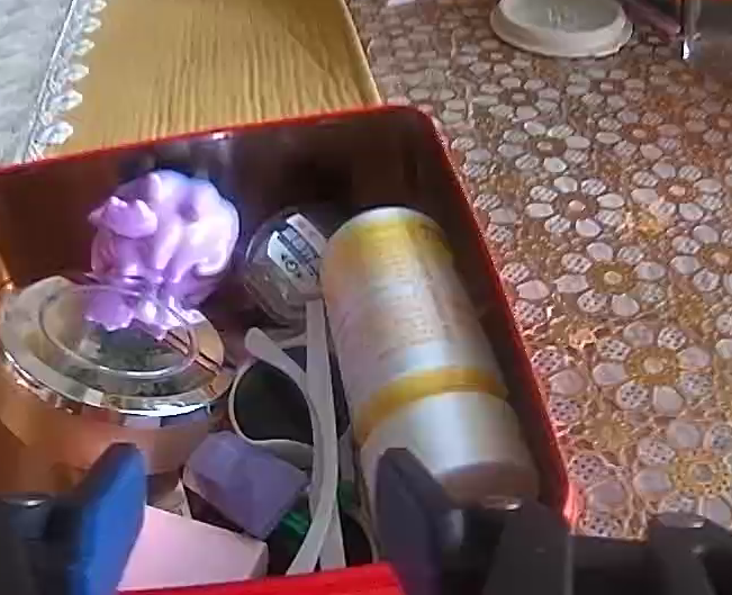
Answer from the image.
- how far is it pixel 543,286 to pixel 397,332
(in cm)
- That's roughly 10.9 centimeters.
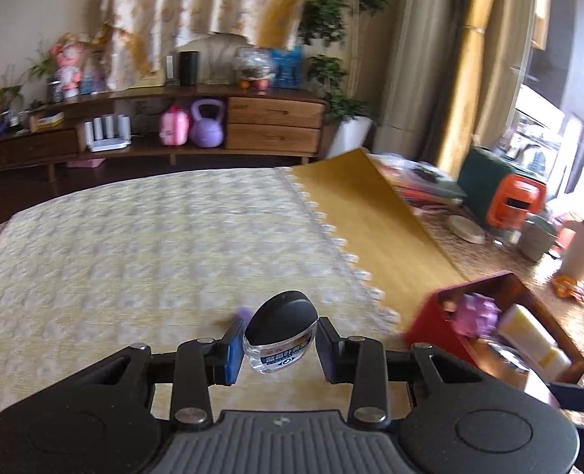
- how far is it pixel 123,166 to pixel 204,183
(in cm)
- That's roughly 141.0 centimeters.
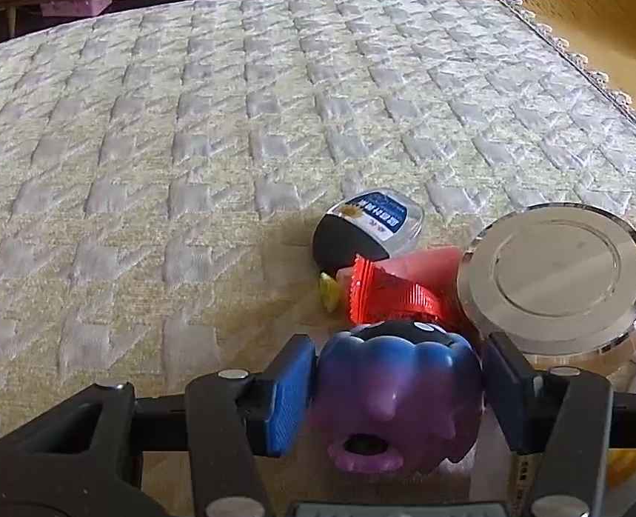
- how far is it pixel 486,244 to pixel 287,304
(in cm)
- That's roughly 8.3 centimeters.
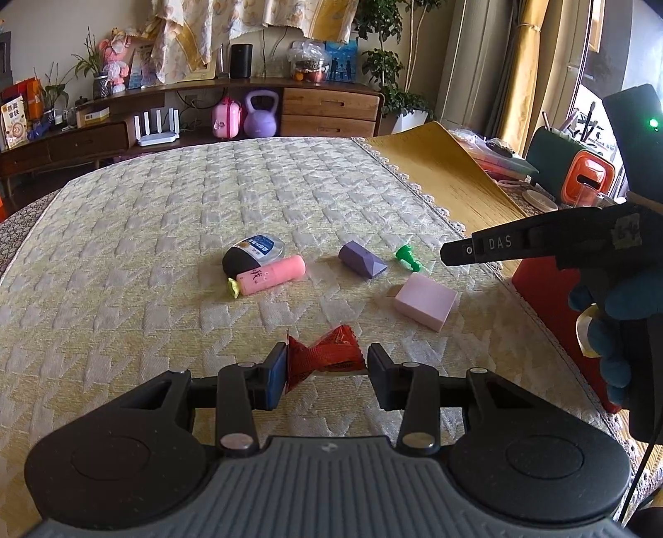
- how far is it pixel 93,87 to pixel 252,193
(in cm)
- That's roughly 173.8 centimeters.
